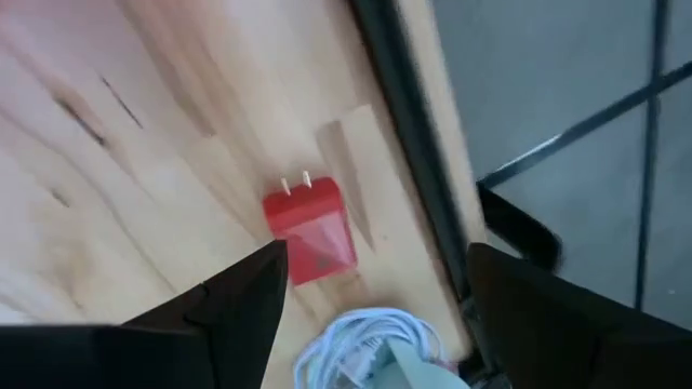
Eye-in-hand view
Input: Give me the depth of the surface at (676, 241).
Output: 186.9 centimeters
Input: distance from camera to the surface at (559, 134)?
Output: 125.3 centimeters
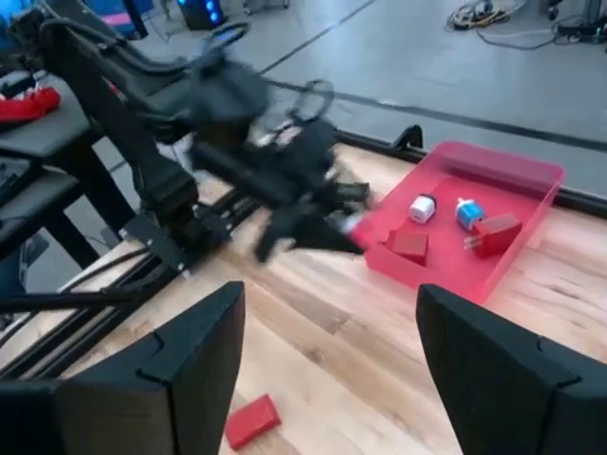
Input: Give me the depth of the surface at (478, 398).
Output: 7.8 centimeters
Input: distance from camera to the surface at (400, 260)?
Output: 52.9 centimeters
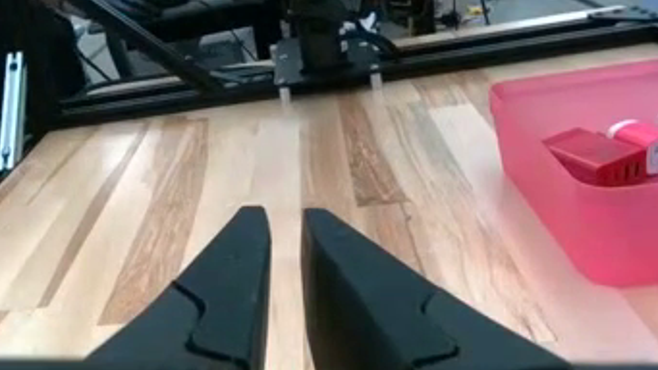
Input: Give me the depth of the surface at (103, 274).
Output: 45.0 centimeters
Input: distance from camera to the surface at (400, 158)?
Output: 56.7 centimeters
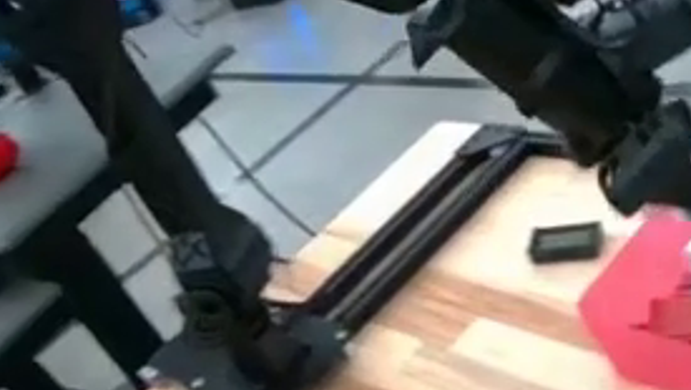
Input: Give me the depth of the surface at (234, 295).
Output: 67.0 centimeters
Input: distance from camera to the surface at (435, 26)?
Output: 48.0 centimeters
